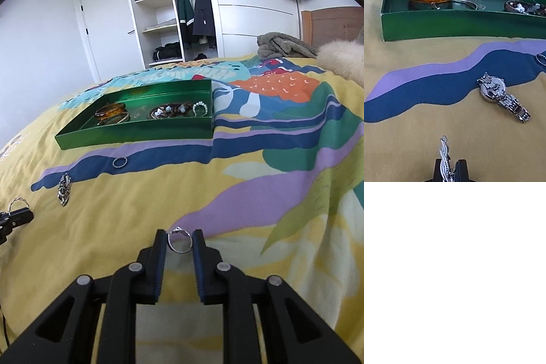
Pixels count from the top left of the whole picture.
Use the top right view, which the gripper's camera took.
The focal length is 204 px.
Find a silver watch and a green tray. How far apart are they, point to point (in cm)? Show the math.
Silver watch: at (500, 96), depth ≈ 16.4 cm
Green tray: at (479, 27), depth ≈ 22.3 cm
Difference across the image ≈ 8.7 cm
Depth difference = 22.3 - 16.4 = 5.9 cm
Straight-line distance = sqrt(difference across the image^2 + depth difference^2) = sqrt(8.7^2 + 5.9^2) = 10.5 cm
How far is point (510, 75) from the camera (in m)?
0.188
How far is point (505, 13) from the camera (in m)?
0.214
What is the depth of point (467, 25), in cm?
21.9
